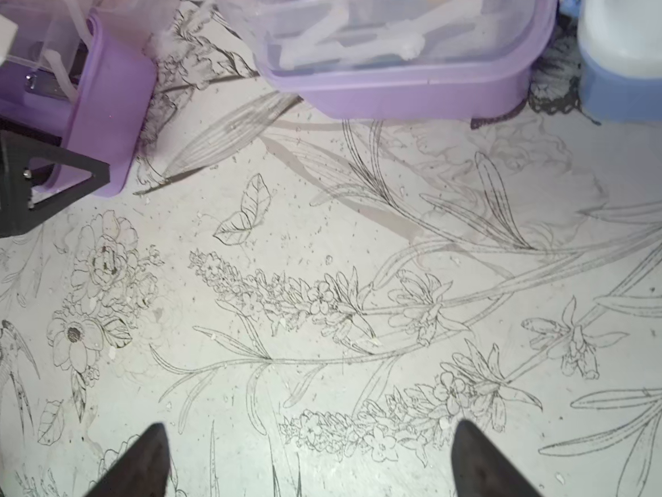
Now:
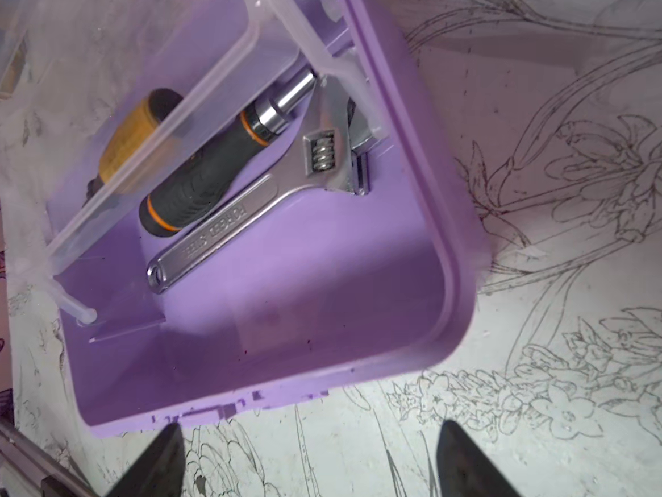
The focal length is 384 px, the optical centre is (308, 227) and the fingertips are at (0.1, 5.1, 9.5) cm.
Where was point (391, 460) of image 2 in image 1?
[274, 473]
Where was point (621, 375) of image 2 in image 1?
[410, 424]
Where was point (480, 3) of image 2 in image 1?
[368, 185]
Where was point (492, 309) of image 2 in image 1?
[350, 373]
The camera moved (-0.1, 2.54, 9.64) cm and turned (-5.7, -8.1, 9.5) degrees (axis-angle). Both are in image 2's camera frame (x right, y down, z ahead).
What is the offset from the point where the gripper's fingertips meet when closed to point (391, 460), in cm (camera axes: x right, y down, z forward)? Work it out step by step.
In image 1: (274, 473)
Lens distortion: small, but non-square pixels can throw off triangulation
Depth by eye ~ 19.8 cm
Right of the camera ~ 4.3 cm
Down from the camera ~ 11.2 cm
Offset = (right, down, depth) - fingertips = (4.3, 11.2, 19.8) - (0.1, 5.1, 9.5) = (4.2, 6.1, 10.3) cm
If I closed now, would that point be between the fingertips? no
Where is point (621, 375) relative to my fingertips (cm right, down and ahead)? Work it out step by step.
In image 1: (410, 424)
Lens distortion: small
Corrected for the turn = (410, 424) rotated by (5.7, 8.1, -9.5) degrees = (494, 363)
Parallax in x = 494 - 621 = -127 px
Pixels from centre = 494 - 308 = 186 px
Depth = (focal length * move right - pixels from centre * move ahead) / parallax = (384 * (-0.1) - 186 * 9.64) / (-127) = (-38.4 - 1793.04) / (-127) = -1831.44 / (-127) = 14.4 cm
Right of the camera ~ 11.8 cm
Down from the camera ~ 5.2 cm
Offset = (right, down, depth) - fingertips = (11.8, 5.2, 14.4) - (0.1, 5.1, 9.5) = (11.7, 0.1, 4.9) cm
If I closed now, would that point be between the fingertips? no
